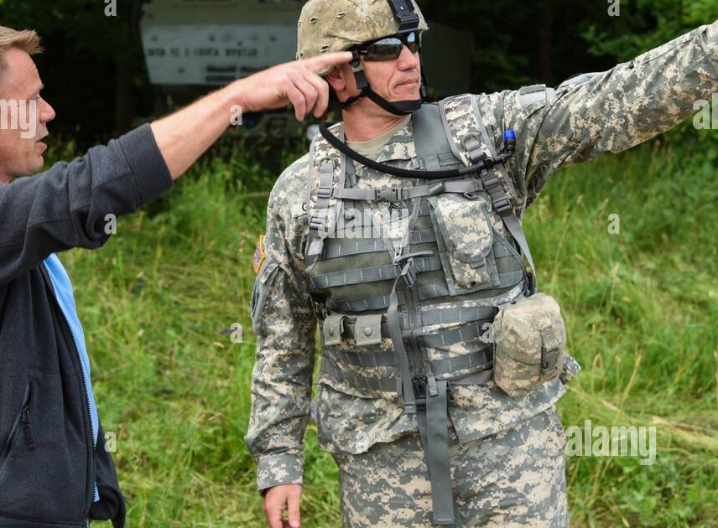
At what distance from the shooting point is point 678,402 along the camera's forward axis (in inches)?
196

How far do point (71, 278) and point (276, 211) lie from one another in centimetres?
351

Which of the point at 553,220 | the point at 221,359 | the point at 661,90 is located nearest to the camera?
the point at 661,90

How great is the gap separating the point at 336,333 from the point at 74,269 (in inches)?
151

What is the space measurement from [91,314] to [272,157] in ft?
13.2

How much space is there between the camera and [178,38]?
1071 centimetres

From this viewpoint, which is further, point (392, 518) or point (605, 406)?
point (605, 406)

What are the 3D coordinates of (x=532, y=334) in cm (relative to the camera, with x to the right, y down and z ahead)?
(41, 17, 264)

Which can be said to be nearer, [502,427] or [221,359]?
[502,427]

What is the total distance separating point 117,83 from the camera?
14.1 metres

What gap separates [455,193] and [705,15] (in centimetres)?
582

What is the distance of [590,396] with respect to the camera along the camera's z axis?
15.8 ft

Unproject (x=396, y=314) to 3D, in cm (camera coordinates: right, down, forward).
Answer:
(9, 12, 276)

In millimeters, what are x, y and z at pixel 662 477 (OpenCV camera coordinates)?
(1223, 861, 4530)

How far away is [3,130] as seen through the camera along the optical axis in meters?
2.28

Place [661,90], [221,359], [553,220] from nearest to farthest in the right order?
[661,90] → [221,359] → [553,220]

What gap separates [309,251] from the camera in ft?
9.12

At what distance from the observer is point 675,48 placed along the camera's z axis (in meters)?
2.59

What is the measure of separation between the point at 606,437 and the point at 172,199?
12.1 feet

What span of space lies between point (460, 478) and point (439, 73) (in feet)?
28.7

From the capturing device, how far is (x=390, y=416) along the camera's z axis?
2.81 meters

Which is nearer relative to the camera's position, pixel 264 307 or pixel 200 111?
pixel 200 111

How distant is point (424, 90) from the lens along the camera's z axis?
9.40ft
